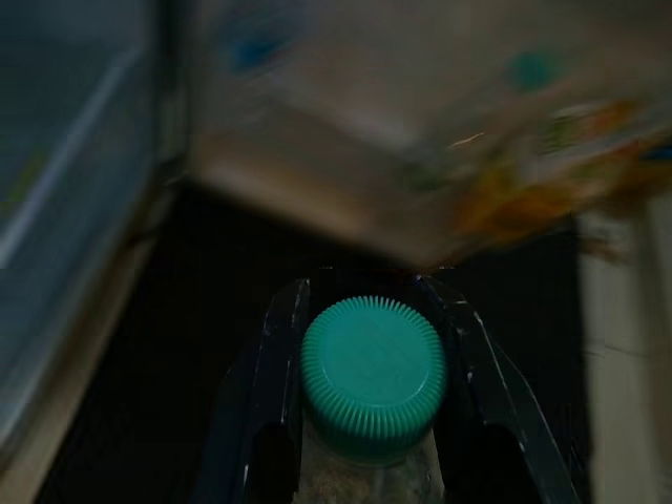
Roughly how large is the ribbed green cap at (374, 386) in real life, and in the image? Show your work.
Real span: about 3.0 cm
Edge pixels: (374, 297), (374, 462)
Span in pixels = 462 - 297 = 165 px
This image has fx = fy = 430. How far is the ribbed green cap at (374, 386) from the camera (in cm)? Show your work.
Depth = focal length * real span / span in pixels = 430 * 3.0 / 165 = 7.8 cm
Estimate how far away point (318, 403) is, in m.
0.07
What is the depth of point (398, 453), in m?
0.07
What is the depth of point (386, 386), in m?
0.07
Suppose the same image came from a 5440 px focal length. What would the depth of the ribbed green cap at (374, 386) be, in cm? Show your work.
Depth = focal length * real span / span in pixels = 5440 * 3.0 / 165 = 98.9 cm
